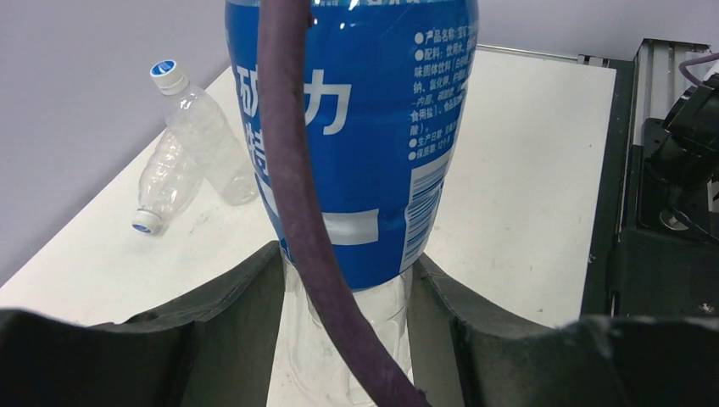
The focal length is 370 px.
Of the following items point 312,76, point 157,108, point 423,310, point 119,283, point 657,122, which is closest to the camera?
point 312,76

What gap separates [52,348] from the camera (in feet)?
0.129

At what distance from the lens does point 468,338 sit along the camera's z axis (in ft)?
0.192

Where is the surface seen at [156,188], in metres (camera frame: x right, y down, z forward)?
(-0.286, -0.028, 0.519)

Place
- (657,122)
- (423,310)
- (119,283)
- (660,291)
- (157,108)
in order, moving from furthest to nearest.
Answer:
(157,108) > (657,122) > (119,283) > (660,291) > (423,310)

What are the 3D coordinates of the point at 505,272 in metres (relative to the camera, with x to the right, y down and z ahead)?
(0.173, 0.075, 0.427)

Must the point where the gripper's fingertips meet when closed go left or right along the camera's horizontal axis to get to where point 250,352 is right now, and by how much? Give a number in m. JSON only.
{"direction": "left", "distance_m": 0.023}

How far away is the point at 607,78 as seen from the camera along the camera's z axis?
1.960 ft

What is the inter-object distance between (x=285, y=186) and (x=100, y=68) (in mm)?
639

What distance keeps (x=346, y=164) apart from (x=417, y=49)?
0.087ft

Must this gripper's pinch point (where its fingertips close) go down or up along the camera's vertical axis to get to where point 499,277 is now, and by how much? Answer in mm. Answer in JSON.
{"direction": "down", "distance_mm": 64}

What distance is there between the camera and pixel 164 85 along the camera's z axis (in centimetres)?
38.2

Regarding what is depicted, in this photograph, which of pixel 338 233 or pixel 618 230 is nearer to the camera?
pixel 338 233

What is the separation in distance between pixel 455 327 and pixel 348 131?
1.71 inches

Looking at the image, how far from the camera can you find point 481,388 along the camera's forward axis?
0.187 ft

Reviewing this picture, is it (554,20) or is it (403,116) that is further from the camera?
(554,20)

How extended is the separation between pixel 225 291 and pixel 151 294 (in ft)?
1.480

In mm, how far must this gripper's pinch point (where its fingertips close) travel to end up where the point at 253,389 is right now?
63

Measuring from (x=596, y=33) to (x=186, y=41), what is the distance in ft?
2.431

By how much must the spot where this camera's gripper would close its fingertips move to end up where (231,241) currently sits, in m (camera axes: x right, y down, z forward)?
(-0.168, 0.028, 0.353)

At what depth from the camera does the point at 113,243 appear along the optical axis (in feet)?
1.724

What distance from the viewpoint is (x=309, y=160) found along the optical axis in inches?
2.93

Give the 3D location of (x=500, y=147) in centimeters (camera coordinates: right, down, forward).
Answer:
(21.1, -9.0, 53.8)

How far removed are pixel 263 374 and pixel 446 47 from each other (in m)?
0.102

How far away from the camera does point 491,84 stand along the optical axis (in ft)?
2.047

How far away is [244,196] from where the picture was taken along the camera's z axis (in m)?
0.531

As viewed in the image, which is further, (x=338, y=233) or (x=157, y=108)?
(x=157, y=108)
